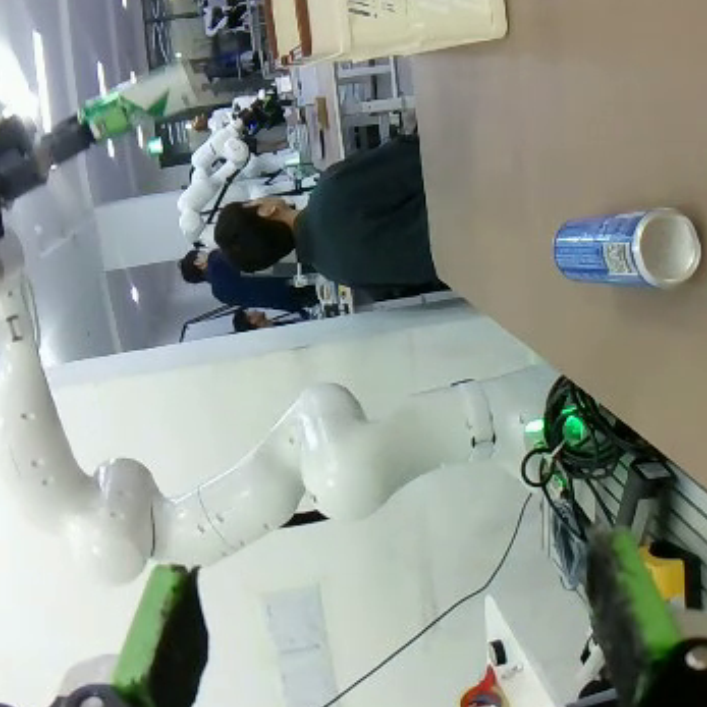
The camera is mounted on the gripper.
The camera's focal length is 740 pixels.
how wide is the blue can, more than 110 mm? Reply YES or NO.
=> NO
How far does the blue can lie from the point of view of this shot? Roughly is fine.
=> 452 mm
